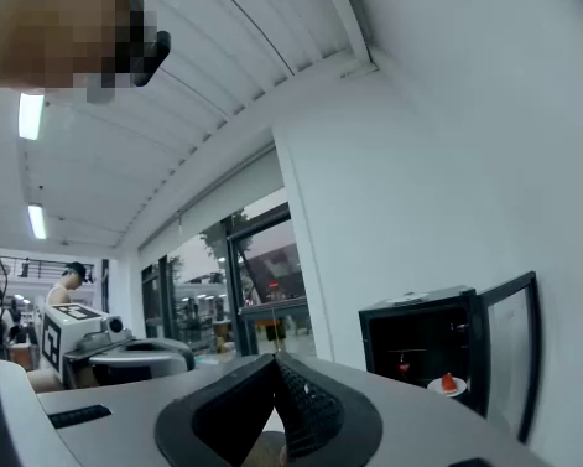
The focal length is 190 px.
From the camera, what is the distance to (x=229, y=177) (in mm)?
1771

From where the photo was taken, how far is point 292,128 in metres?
1.321

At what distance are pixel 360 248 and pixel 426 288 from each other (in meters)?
0.378

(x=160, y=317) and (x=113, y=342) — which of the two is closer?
(x=113, y=342)

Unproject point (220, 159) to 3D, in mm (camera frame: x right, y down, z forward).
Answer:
(-618, -683, 1595)

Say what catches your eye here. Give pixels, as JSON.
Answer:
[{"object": "plate", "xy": [436, 387]}]

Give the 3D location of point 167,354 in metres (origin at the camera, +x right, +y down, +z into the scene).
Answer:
(-0.102, 0.097, 0.114)

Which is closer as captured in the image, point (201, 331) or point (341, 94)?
point (341, 94)

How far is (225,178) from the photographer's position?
1.779 metres

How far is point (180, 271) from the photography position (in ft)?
6.609

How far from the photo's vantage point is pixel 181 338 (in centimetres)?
185.6

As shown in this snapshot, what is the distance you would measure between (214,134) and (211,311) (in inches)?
69.41

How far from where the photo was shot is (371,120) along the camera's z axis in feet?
3.507

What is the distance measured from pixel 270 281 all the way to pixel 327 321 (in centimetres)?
65.0

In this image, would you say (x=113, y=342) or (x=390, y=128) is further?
(x=390, y=128)

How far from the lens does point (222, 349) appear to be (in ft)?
5.098

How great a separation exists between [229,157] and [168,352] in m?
1.749

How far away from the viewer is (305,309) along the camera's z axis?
123.9cm
